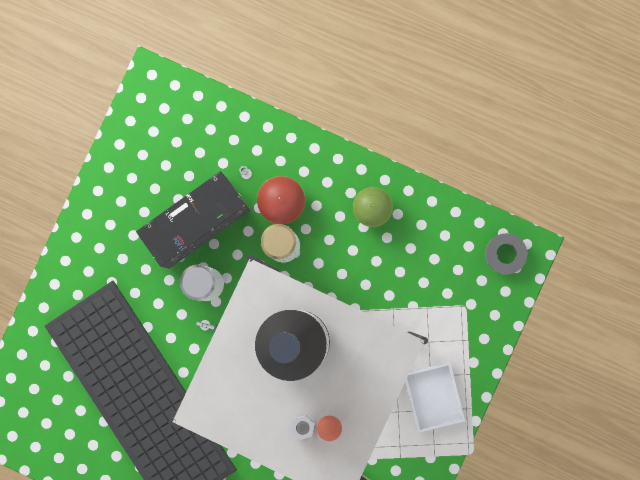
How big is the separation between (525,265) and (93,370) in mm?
701

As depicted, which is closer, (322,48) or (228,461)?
(228,461)

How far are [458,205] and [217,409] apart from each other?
2.224 feet

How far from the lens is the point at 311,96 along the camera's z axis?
9.645 ft

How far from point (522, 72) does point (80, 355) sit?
123.6 cm

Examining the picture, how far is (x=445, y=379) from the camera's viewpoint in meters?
2.159

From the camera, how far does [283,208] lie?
211.7cm

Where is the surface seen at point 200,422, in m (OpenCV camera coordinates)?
(-0.144, 0.219, 1.651)

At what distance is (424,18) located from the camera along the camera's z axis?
2.941m

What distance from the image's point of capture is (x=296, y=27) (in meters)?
2.949

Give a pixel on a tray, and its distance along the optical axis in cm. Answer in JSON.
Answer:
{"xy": [434, 397], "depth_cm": 215.8}

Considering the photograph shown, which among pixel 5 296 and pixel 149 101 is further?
pixel 5 296

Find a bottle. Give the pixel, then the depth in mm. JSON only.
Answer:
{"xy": [292, 344], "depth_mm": 1352}

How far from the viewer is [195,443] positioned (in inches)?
84.73

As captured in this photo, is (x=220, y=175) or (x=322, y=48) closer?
(x=220, y=175)

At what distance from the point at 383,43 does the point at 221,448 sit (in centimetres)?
112.3

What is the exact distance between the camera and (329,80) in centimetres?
294.0

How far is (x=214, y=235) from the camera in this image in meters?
2.171

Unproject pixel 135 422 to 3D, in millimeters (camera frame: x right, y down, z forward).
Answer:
(-290, 287, 2157)
